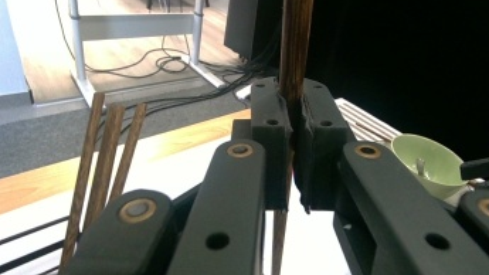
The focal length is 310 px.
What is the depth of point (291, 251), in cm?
37.5
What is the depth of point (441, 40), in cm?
125.6
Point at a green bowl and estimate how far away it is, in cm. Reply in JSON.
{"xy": [438, 187], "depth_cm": 43.6}
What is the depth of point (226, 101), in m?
1.927
